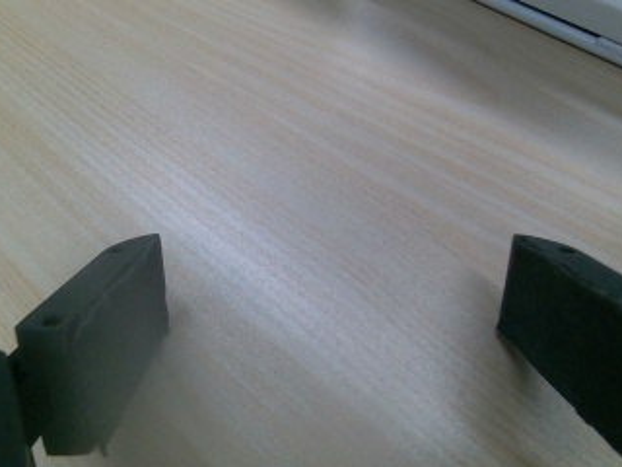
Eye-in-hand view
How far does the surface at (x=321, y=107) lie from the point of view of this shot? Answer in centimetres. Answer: Looks like 13.6 centimetres.
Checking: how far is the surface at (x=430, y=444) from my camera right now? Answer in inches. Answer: Somewhere near 3.6 inches.
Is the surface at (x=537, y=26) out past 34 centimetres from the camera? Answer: no
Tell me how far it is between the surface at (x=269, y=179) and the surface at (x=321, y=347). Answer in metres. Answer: approx 0.050 metres
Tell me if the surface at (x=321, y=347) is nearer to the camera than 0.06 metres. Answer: no
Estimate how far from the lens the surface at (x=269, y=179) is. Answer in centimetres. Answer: Looks like 12.2 centimetres.
